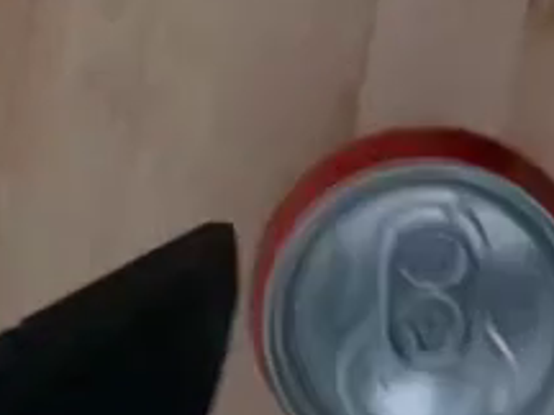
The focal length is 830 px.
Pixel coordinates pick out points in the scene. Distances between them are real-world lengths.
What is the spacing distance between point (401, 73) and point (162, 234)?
0.293 feet

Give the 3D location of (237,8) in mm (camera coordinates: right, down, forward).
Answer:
(-12, -62, 258)

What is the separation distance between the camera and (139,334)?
0.082 m

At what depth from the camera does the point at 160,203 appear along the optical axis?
268 mm

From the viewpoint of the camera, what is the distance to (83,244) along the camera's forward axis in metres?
0.274

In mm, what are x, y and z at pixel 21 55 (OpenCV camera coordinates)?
(-77, -48, 270)

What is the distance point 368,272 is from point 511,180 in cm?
2.8

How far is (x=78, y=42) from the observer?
0.267 meters

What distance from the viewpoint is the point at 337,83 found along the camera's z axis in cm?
25.6

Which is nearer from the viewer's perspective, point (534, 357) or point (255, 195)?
point (534, 357)

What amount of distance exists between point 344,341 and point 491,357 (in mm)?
24

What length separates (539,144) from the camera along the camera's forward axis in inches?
9.77

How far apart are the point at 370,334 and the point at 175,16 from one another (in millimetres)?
153

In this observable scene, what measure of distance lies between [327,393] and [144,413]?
0.206 feet

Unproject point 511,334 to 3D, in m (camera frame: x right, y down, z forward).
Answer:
(0.039, 0.021, 0.135)

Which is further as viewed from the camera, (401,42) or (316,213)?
(401,42)

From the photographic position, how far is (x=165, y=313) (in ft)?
0.288

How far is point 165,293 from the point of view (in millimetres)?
87

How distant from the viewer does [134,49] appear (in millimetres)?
264

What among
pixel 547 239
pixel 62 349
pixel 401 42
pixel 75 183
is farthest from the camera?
pixel 75 183

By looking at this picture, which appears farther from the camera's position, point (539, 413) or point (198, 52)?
point (198, 52)

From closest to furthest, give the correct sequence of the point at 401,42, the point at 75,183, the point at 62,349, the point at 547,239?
the point at 62,349 < the point at 547,239 < the point at 401,42 < the point at 75,183
